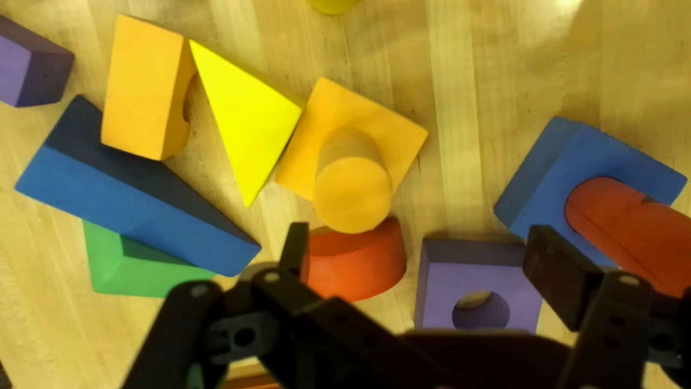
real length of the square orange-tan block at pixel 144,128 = 76 millimeters
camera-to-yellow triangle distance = 232 millimeters
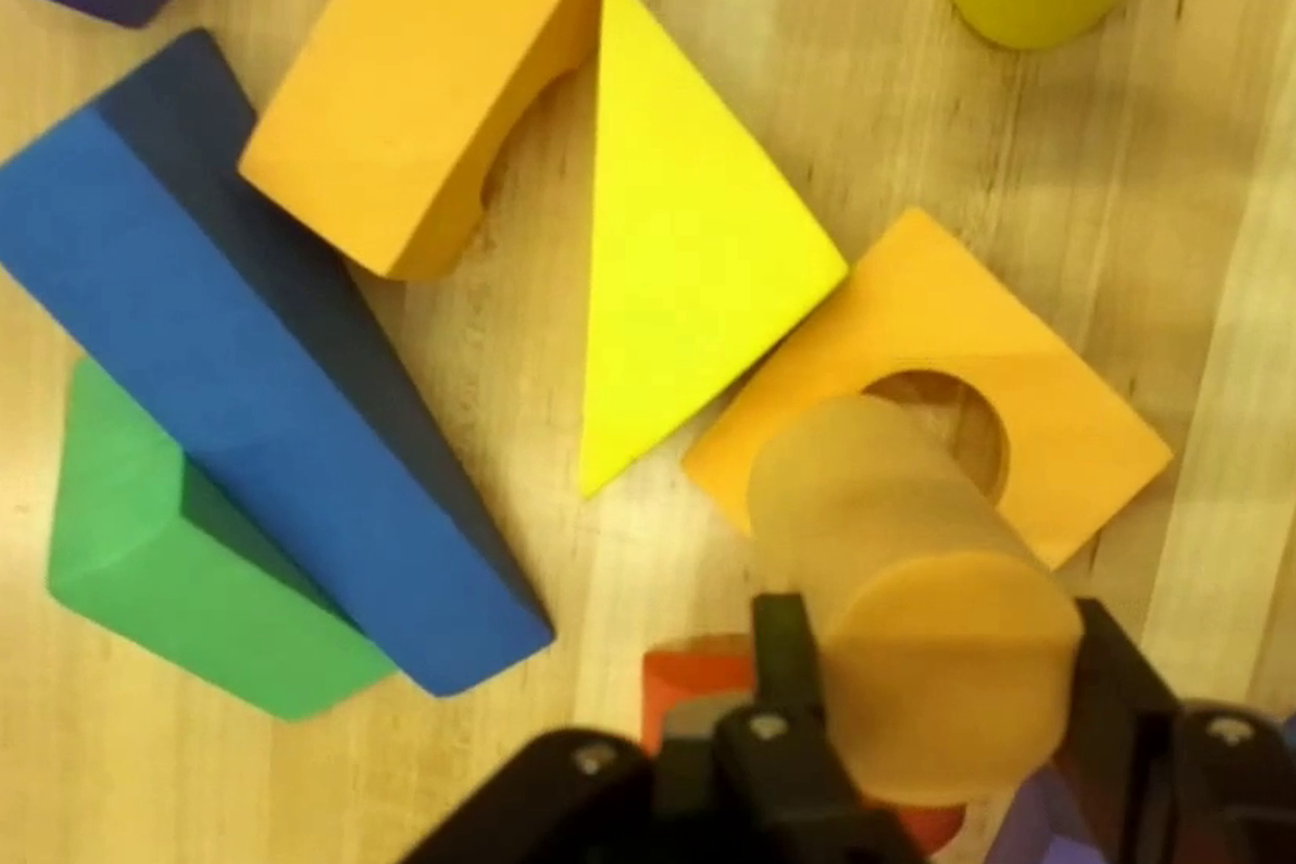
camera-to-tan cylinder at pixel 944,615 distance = 148 millimeters
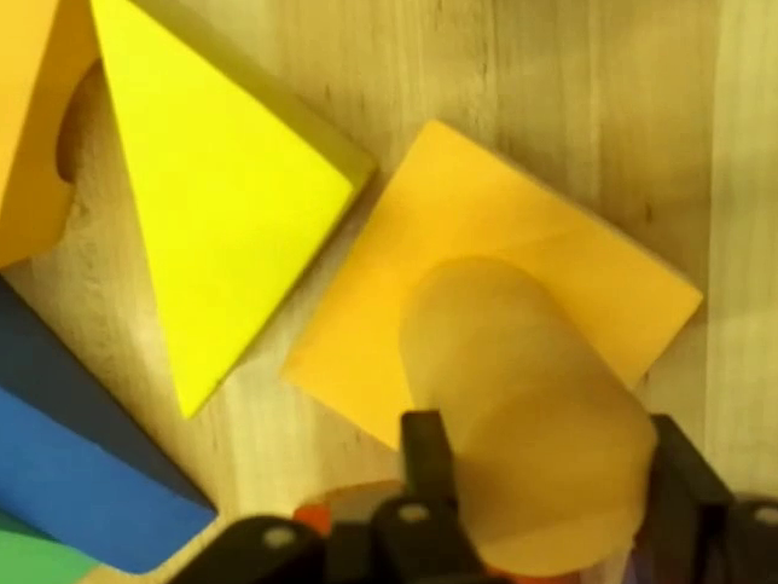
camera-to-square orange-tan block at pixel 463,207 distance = 207 millimeters
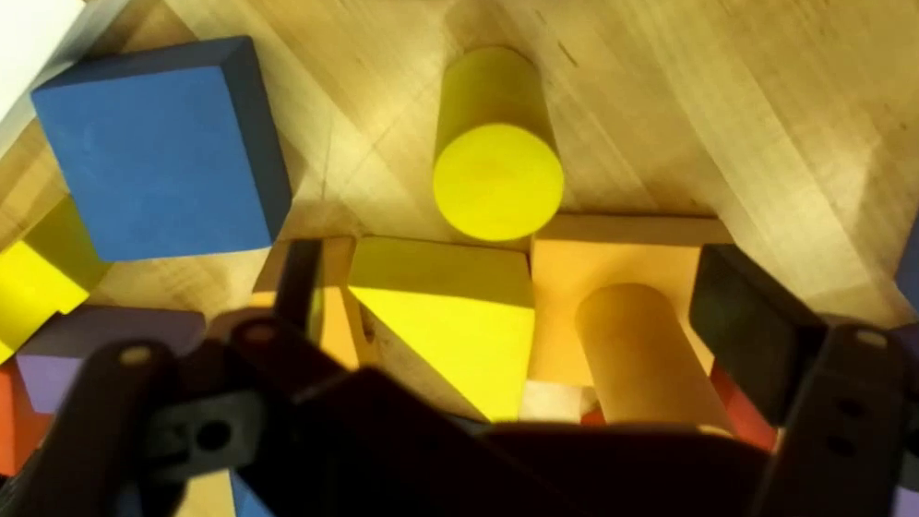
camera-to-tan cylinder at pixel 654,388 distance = 222 millimeters
